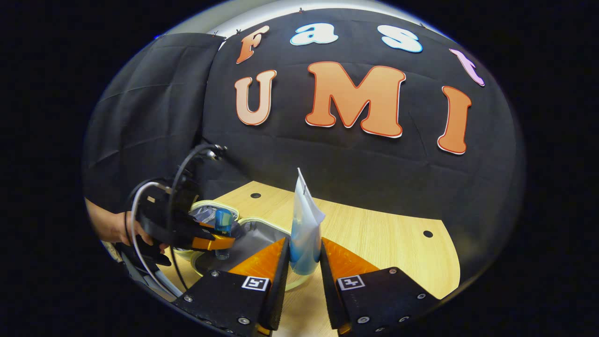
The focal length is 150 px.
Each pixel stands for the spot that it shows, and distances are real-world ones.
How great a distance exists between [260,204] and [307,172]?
26.5 cm

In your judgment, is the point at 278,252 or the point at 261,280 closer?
the point at 261,280

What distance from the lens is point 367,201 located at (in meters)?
0.62

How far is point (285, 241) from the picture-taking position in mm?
133

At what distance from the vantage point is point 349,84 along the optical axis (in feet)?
1.39

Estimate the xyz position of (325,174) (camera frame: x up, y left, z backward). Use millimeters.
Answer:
(-6, -93, -635)

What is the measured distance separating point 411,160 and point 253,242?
63.7cm

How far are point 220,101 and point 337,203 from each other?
0.91 metres

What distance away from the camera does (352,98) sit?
44.3 cm

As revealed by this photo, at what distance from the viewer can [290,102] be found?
543 millimetres

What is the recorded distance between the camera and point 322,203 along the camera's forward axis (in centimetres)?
68.7

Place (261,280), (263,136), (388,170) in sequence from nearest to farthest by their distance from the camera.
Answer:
(261,280) → (388,170) → (263,136)

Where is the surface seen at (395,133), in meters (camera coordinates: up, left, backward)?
(0.157, -0.318, -0.433)

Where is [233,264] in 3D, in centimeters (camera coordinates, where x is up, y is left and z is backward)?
(-28.6, 19.4, -31.1)

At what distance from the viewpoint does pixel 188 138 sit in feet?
2.39

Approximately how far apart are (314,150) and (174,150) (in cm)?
81.9

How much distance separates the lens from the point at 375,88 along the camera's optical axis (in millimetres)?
393

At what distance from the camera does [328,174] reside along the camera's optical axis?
62.8cm

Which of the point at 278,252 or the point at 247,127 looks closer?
the point at 278,252

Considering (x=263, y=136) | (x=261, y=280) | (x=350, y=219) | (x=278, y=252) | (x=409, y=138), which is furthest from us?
(x=263, y=136)

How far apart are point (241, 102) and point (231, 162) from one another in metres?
0.40

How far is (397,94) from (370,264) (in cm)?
54.6

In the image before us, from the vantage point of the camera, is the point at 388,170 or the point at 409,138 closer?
the point at 409,138
